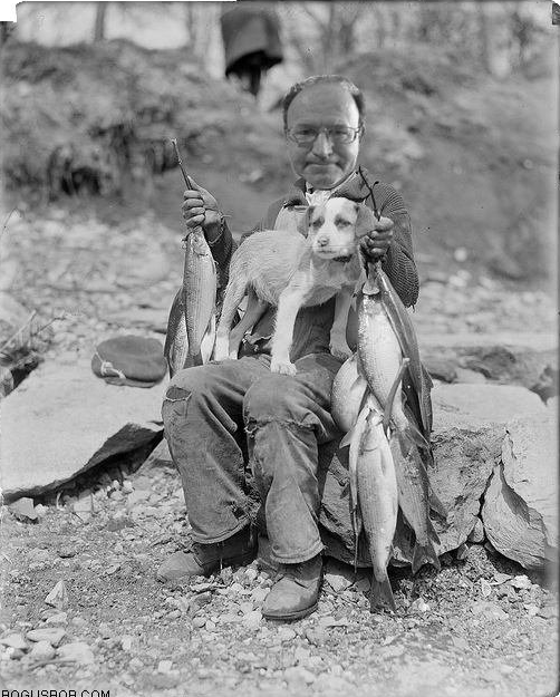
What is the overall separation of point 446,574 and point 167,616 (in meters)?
1.20

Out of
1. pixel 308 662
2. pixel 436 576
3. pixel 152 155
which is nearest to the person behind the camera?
pixel 308 662

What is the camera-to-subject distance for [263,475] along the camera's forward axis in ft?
9.26

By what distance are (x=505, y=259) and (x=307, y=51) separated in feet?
22.4

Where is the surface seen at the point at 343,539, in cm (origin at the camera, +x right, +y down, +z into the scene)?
(26, 80, 297)

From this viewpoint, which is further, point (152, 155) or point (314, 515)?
point (152, 155)

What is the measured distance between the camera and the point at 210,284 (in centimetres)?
311

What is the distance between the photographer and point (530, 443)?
323 cm

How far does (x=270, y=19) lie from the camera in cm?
1068

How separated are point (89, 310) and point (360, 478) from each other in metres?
4.28

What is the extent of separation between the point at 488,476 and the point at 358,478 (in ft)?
3.06

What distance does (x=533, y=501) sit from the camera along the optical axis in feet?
9.92

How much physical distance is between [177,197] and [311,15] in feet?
17.1

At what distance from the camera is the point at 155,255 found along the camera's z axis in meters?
7.89

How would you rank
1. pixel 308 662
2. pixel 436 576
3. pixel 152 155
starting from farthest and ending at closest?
pixel 152 155, pixel 436 576, pixel 308 662

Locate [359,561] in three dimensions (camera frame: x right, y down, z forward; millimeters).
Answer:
(325, 868, 2876)

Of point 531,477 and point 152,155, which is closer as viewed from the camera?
point 531,477

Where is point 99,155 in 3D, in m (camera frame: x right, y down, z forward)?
(-2.29, -2.46, 9.01)

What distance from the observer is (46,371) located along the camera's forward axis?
4.87 m

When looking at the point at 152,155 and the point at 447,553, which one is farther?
the point at 152,155

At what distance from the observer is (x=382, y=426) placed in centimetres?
260

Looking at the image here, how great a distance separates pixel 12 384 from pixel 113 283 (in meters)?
2.29

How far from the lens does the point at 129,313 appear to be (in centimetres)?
610
